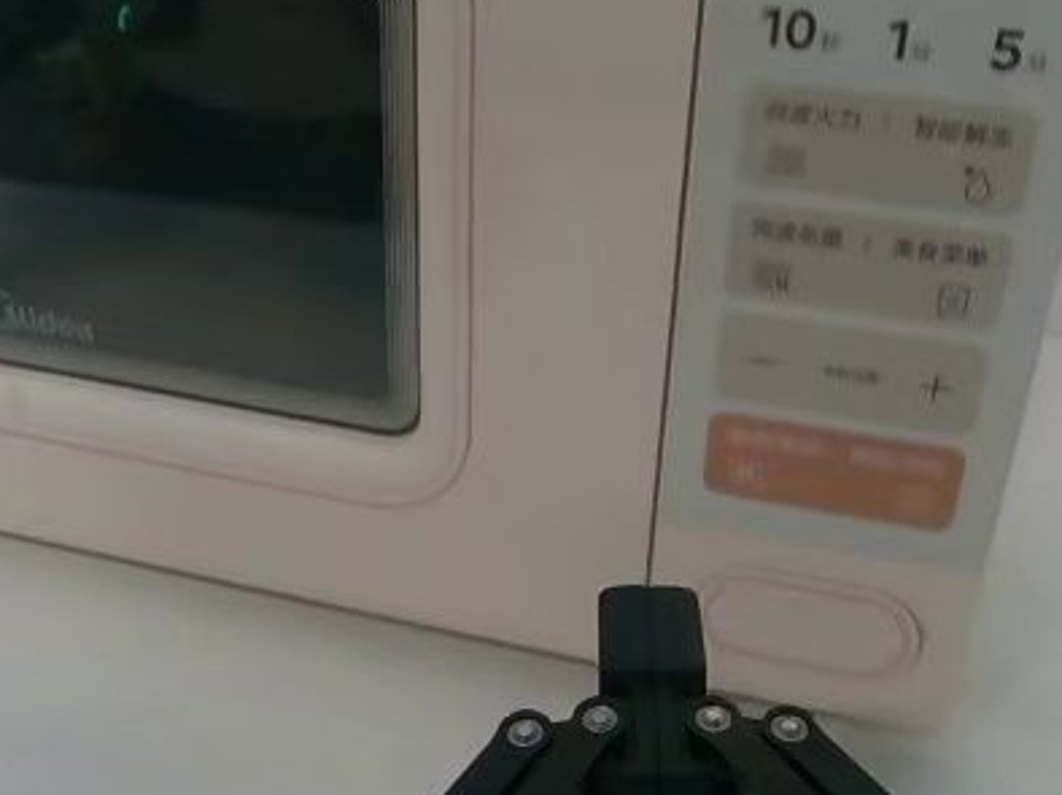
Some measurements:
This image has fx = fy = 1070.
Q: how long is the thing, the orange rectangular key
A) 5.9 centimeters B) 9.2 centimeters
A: A
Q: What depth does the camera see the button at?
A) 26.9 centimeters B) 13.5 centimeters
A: A
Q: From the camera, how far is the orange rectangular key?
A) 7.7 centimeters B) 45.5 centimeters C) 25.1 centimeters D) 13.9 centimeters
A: C
